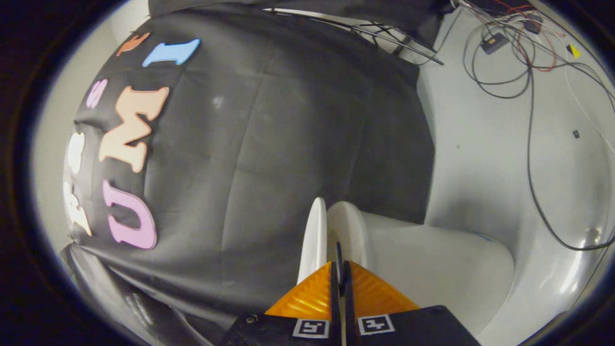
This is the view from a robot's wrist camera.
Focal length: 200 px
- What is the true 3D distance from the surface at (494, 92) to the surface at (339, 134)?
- Approx. 18.1 inches.
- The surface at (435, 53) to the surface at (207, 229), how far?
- Approx. 46.0 inches.
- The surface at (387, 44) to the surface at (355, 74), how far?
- Approx. 19.3 inches.
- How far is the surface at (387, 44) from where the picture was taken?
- Approx. 29.6 inches.
